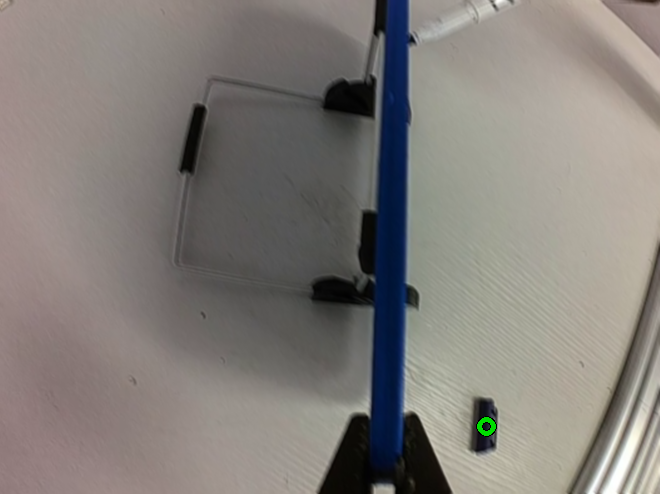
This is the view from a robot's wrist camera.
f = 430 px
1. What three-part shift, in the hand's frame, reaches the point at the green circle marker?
7 cm right, 18 cm down and 13 cm forward, relative to the hand.
